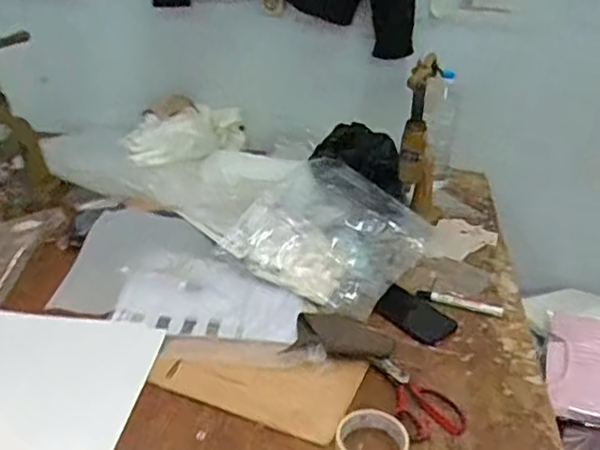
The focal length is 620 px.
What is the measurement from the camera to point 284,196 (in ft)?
3.872

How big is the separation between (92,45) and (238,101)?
0.378m

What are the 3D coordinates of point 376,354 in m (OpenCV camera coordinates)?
(0.111, 0.187, 0.901)

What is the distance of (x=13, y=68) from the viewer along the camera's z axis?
4.914ft

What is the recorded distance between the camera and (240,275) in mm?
1059

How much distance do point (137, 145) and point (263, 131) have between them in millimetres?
301

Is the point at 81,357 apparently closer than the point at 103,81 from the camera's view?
Yes

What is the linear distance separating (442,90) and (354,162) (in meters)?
0.230

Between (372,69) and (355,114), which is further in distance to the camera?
(355,114)

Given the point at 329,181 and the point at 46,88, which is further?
the point at 46,88

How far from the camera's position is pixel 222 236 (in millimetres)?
1114

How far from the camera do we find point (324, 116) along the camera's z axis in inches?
58.02

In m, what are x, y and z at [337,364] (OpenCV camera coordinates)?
(0.053, 0.197, 0.875)

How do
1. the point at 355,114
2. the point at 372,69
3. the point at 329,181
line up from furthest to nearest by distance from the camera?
the point at 355,114 > the point at 372,69 > the point at 329,181

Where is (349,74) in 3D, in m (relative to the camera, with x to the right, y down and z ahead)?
(0.106, -0.325, 1.344)

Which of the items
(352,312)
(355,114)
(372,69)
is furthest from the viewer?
(355,114)

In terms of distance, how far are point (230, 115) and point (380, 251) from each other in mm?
593

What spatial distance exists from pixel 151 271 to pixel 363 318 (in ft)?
1.162

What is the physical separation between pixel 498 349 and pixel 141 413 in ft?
1.730

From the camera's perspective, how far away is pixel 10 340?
34.96 inches

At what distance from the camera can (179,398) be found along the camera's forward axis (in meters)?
0.831

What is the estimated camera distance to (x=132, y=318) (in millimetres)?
964

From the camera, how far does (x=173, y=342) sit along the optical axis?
911mm
